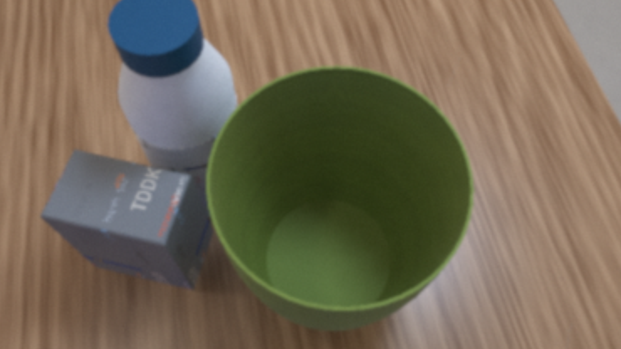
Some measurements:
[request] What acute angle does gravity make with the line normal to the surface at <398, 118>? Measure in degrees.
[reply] 87 degrees
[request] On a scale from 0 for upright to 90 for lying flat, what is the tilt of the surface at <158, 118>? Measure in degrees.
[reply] 20 degrees
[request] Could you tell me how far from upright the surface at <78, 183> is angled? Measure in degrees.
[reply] 90 degrees
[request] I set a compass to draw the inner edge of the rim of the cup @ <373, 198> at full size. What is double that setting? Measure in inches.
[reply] 3.6 inches
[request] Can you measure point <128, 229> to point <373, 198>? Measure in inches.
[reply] 4.7 inches
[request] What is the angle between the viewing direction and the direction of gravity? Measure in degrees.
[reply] 25 degrees
